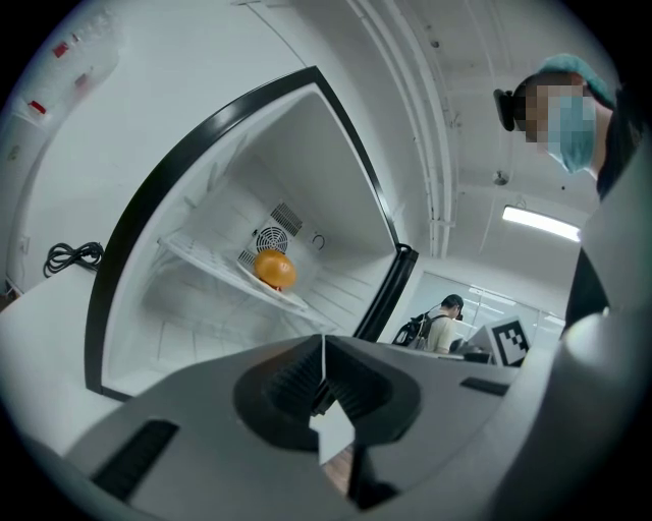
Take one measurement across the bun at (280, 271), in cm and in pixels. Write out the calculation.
Real size ≈ 8.3 cm
Opposite edges: (255, 257), (295, 280)
Size in the image = √((295 - 255)² + (280 - 257)²) = 46 px
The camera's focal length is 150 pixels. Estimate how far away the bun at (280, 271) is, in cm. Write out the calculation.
Distance from the camera = focal length × real size / size in the image = 150 × 8.3 / 46 = 27.1 cm
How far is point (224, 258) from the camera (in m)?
0.268
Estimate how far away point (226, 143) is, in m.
0.097
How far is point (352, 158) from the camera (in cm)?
20.0
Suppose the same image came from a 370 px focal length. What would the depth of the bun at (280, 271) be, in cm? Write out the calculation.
Distance from the camera = focal length × real size / size in the image = 370 × 8.3 / 46 = 66.8 cm
